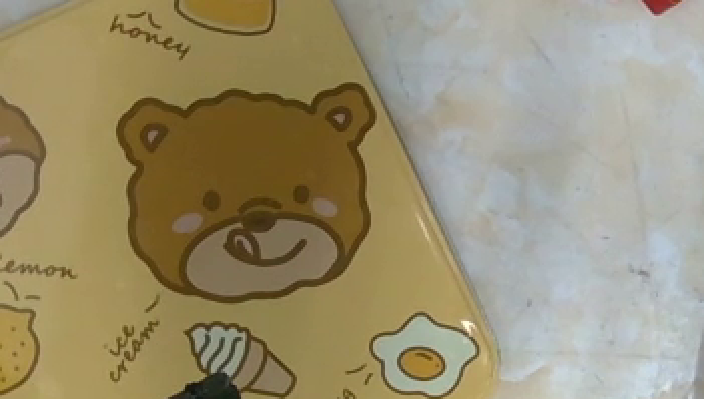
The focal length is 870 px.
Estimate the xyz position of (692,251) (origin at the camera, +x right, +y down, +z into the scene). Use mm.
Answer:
(128, 19, 311)

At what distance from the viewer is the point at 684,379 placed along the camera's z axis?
31.0 cm

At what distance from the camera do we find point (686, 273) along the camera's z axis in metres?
0.311

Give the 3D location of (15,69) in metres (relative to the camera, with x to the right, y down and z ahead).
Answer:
(-0.105, -0.040, 0.299)

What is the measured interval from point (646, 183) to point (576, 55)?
5.4cm

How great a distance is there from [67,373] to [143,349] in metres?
0.025

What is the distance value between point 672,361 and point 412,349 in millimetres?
101

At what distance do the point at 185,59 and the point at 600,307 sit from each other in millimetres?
168

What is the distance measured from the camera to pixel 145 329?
298mm

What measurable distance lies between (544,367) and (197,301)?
0.410 feet

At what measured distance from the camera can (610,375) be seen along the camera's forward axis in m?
0.310

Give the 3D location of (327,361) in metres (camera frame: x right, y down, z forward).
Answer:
(-0.008, 0.056, 0.298)

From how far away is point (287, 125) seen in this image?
11.77 inches

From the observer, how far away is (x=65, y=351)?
298 millimetres

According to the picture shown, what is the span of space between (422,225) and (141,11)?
114mm

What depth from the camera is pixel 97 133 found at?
0.982 ft

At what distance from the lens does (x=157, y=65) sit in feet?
0.982

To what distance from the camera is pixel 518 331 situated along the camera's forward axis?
311 millimetres
